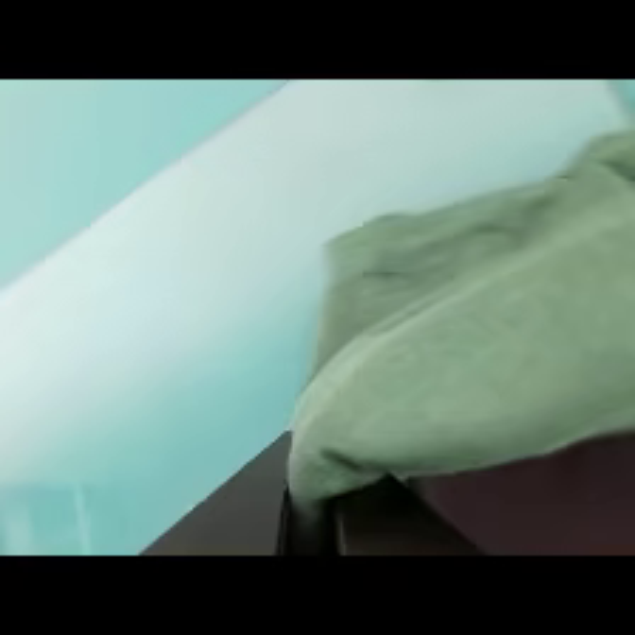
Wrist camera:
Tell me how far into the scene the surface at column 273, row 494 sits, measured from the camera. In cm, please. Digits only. 12.8
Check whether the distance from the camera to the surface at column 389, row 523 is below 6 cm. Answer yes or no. no
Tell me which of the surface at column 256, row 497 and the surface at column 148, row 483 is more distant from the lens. surface at column 148, row 483
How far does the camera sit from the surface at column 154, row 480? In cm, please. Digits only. 47.3
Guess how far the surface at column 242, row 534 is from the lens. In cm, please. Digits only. 11.0
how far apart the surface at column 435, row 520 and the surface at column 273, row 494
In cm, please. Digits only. 3.1
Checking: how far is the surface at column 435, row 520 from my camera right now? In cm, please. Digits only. 11.9
